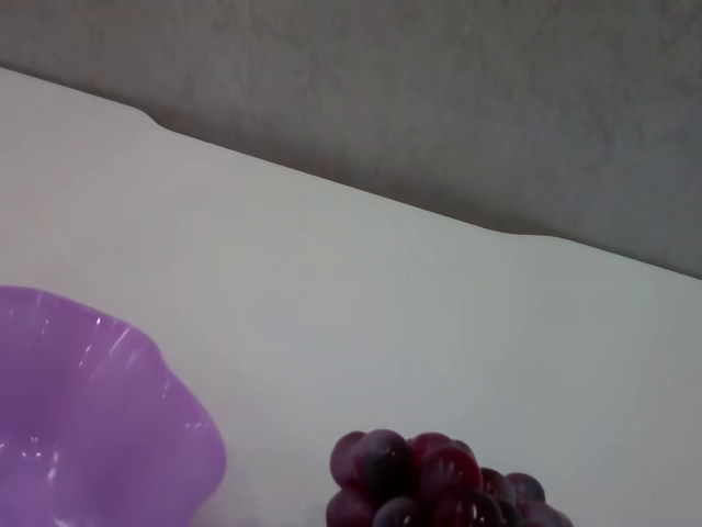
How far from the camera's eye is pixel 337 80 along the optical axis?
0.581 m

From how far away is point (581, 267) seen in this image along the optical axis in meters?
0.537

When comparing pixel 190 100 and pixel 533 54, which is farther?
pixel 190 100

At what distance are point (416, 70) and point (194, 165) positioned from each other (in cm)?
20.7

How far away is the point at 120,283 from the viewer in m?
0.412

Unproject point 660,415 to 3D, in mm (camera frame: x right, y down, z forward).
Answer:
(175, 87, 389)

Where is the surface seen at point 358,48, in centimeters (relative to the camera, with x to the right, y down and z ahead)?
(0.0, -18.1, 56.0)

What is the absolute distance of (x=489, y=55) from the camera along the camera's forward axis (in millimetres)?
520

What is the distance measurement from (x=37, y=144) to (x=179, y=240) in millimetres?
197

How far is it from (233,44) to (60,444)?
0.426 metres

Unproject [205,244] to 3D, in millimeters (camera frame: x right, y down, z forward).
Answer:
(-108, -15, 470)

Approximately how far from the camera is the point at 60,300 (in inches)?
11.27

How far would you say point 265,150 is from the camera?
2.128ft

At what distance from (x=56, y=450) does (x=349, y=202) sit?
34.1cm

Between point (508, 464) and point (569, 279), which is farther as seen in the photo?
point (569, 279)

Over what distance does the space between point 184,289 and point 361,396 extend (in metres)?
0.137

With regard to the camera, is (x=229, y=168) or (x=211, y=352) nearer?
(x=211, y=352)

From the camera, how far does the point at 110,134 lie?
2.008 ft

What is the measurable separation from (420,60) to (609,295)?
9.37 inches

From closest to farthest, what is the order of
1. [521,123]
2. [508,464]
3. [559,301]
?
[508,464], [559,301], [521,123]

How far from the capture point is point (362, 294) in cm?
44.8

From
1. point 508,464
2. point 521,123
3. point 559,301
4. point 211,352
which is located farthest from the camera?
point 521,123

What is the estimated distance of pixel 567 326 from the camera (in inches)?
17.97
